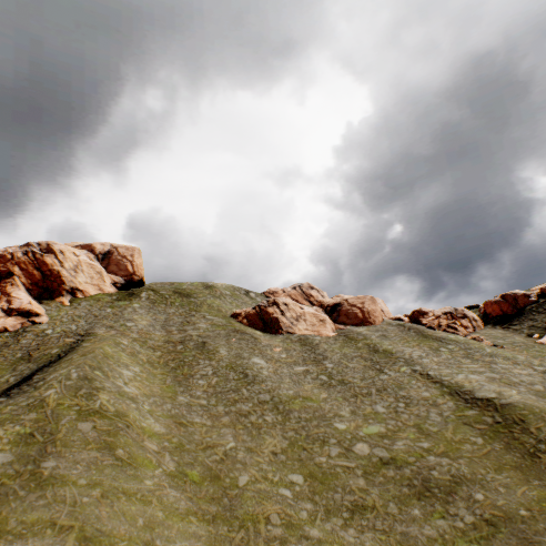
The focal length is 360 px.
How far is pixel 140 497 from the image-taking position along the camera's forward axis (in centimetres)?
1930

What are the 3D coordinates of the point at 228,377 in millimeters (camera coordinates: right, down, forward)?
(-4578, 11080, 37149)

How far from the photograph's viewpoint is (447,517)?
18.9 m

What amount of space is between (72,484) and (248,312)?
41478 millimetres

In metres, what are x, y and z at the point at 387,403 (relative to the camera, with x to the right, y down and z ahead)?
(10.67, 12.15, 32.04)

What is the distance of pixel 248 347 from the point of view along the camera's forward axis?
151 feet

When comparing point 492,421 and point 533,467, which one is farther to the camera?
point 492,421

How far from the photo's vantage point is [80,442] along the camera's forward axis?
2242cm

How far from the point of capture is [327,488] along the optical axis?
22030 mm

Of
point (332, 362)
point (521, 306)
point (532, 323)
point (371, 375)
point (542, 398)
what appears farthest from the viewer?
point (521, 306)

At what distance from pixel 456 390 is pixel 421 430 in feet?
23.6

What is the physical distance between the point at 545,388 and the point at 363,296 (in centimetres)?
3201

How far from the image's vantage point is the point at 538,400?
94.1ft

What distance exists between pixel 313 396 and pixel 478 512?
16855 millimetres

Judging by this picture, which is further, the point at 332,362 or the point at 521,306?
the point at 521,306

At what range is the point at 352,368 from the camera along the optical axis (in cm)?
3999

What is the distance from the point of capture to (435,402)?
31.0 metres

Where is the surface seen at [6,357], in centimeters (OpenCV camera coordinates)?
(-3091, 1006, 4288)

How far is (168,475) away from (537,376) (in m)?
36.8

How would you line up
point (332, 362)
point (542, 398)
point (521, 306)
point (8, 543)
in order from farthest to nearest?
point (521, 306) → point (332, 362) → point (542, 398) → point (8, 543)

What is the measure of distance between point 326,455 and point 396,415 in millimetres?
8236

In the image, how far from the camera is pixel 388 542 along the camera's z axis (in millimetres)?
17946

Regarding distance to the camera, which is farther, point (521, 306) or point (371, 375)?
point (521, 306)
